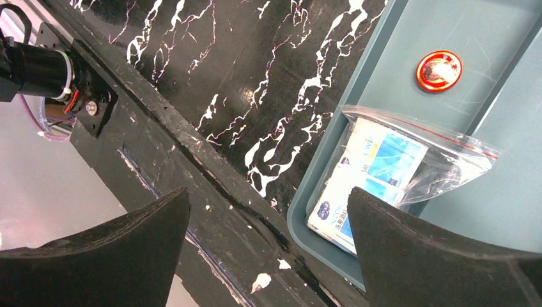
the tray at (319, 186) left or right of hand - right
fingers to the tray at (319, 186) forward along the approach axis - 3 cm
